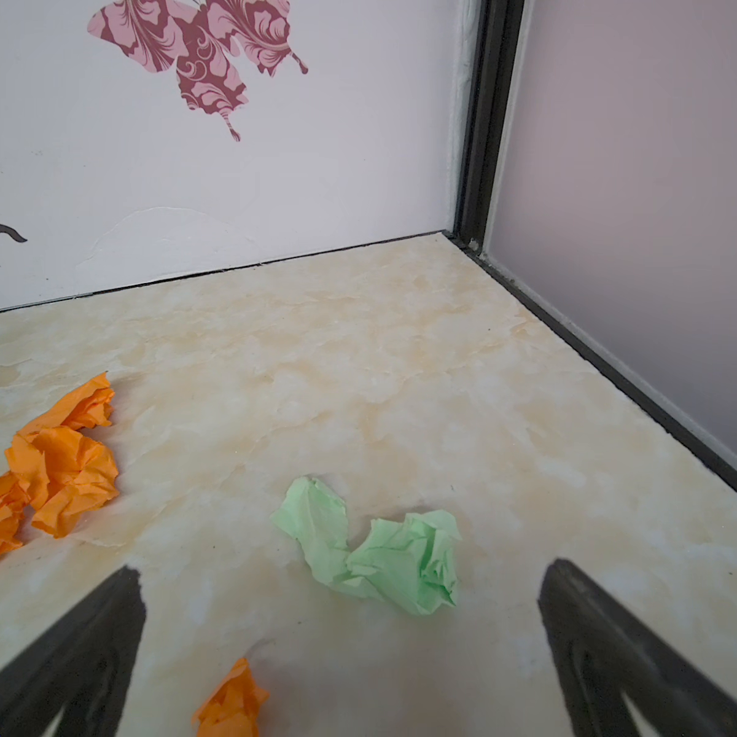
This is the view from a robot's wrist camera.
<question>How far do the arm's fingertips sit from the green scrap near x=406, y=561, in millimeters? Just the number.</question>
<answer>101</answer>
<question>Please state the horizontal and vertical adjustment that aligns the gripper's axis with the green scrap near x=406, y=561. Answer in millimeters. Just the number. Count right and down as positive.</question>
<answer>(31, 73)</answer>
